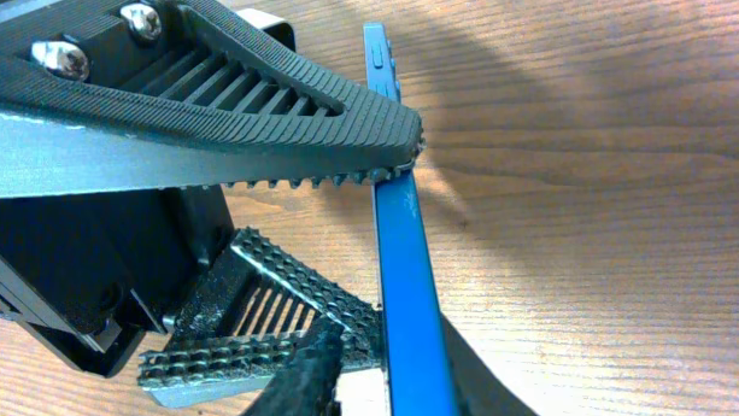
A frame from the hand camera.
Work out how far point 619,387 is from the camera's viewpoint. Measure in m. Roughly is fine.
0.19 m
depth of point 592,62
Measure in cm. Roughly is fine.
23 cm
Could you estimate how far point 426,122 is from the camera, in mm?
261 mm
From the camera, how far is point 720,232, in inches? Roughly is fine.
8 in
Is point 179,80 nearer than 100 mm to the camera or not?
Yes
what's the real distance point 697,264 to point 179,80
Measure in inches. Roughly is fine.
9 in
